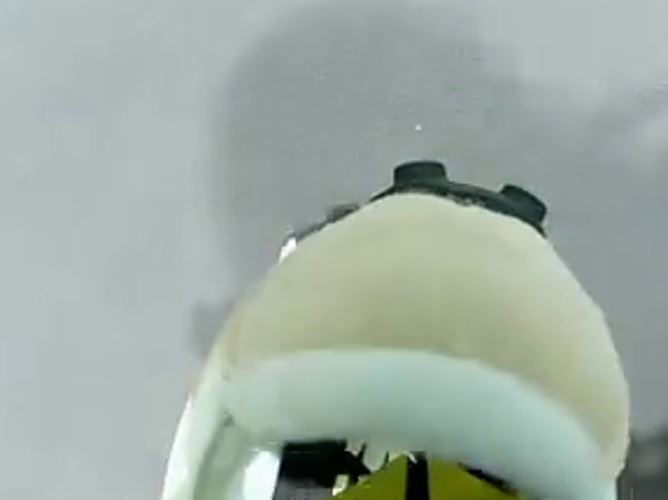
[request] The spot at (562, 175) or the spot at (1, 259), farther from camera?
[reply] the spot at (1, 259)
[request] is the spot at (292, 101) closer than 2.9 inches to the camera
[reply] nope
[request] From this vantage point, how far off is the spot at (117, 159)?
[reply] 6.8 inches
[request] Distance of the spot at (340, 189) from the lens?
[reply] 6.2 inches
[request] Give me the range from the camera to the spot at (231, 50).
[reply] 6.5 inches
